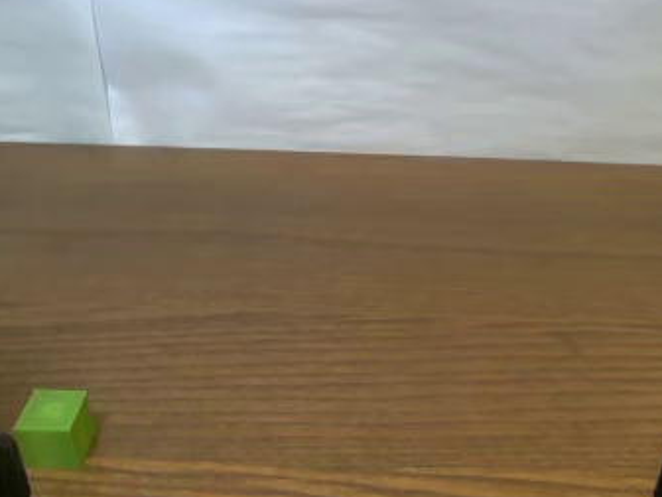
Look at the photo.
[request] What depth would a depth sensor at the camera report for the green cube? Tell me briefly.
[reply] Along the camera's viewing axis, the green cube is 295 millimeters out.
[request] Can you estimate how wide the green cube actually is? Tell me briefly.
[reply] For the green cube, the width is 37 millimeters.
